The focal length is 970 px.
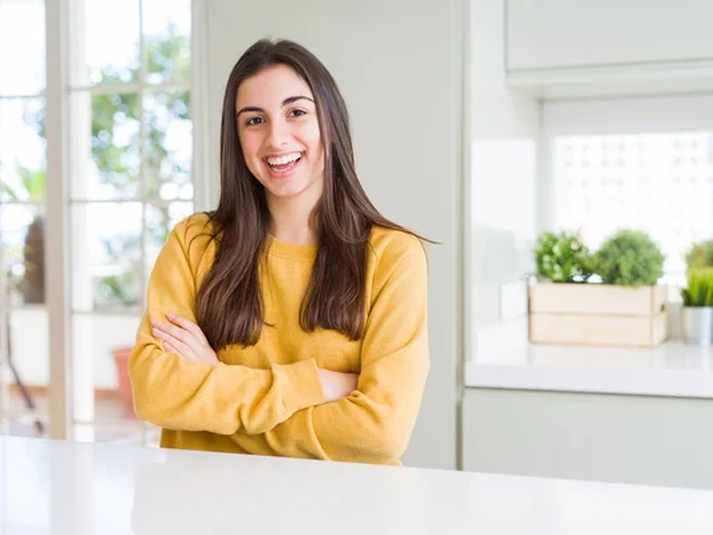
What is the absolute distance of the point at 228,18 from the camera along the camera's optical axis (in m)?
2.74

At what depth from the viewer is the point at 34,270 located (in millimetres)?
6330

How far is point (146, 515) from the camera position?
1029mm

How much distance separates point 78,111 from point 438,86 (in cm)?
125

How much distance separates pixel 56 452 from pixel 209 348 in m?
0.38

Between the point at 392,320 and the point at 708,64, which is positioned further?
the point at 708,64

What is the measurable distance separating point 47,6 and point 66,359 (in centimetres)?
111

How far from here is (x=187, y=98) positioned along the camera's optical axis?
9.90 feet

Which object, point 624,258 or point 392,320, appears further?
point 624,258

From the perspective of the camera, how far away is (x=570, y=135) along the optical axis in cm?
316

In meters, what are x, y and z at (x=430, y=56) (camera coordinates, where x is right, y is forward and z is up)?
(0.19, 2.53, 0.55)

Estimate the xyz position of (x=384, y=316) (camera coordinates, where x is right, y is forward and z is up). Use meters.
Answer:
(0.05, 1.67, -0.08)

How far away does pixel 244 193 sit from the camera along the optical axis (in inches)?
70.2

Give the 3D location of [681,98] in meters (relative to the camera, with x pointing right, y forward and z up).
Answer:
(1.02, 3.03, 0.53)

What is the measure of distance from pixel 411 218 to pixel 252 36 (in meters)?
0.70

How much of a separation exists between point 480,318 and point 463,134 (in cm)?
49

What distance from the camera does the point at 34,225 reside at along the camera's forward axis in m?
5.97

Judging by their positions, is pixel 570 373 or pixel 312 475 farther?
pixel 570 373

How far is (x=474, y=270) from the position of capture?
8.29 ft

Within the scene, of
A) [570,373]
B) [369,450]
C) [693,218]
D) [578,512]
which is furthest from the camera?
[693,218]

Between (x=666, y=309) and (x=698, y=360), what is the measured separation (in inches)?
20.4

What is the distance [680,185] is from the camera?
121 inches

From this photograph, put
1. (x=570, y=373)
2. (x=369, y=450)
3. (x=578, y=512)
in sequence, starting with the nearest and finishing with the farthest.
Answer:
(x=578, y=512), (x=369, y=450), (x=570, y=373)
